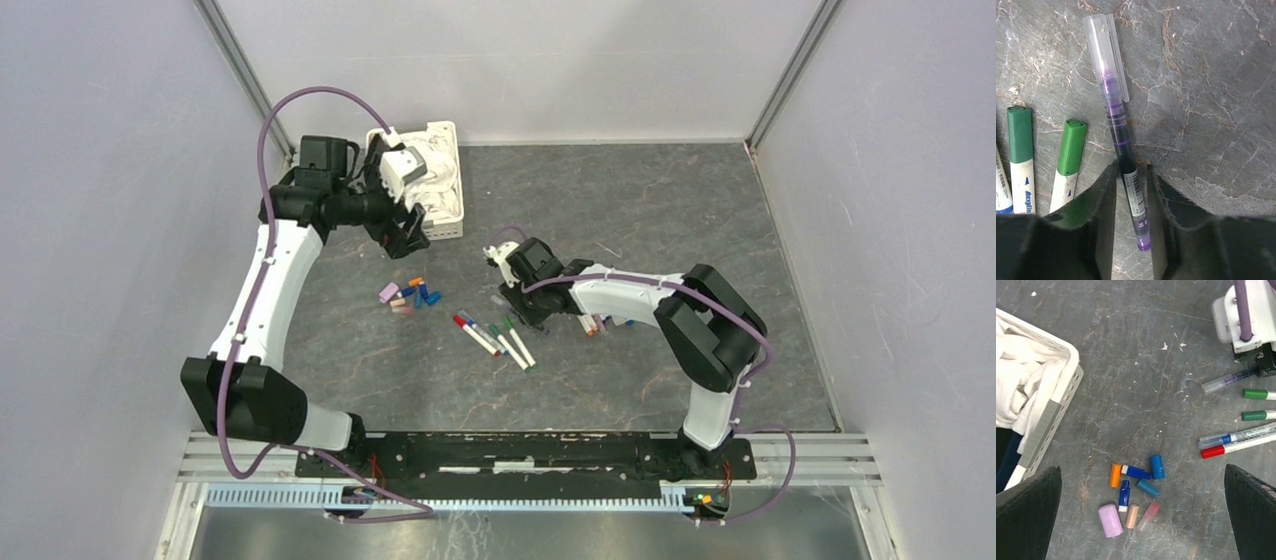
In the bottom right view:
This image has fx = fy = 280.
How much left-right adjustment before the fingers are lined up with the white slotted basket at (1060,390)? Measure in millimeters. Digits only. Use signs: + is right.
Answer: -89
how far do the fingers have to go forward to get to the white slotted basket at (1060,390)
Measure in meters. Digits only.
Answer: 0.153
